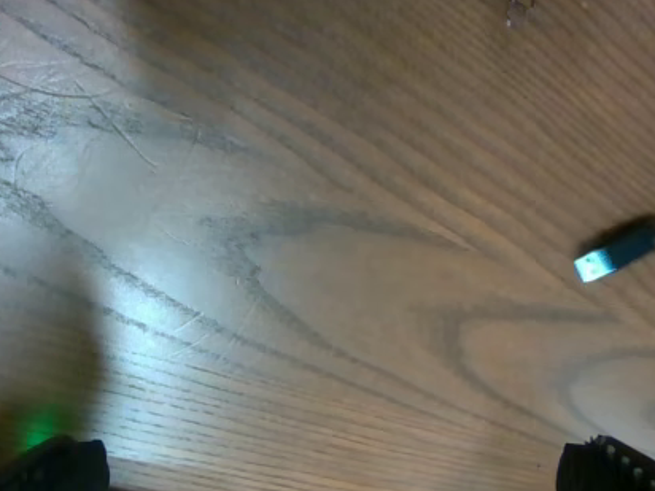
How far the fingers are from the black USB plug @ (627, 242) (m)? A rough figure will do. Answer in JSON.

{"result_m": 0.21}

